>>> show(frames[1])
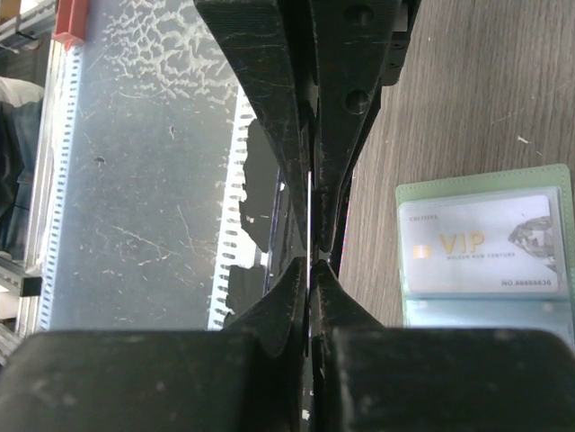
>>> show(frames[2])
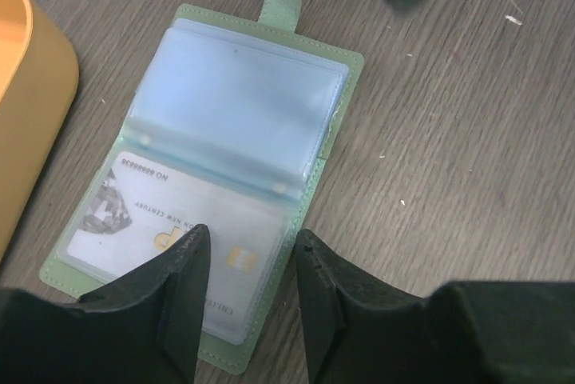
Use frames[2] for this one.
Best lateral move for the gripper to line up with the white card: left.
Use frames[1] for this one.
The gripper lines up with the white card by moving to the right.
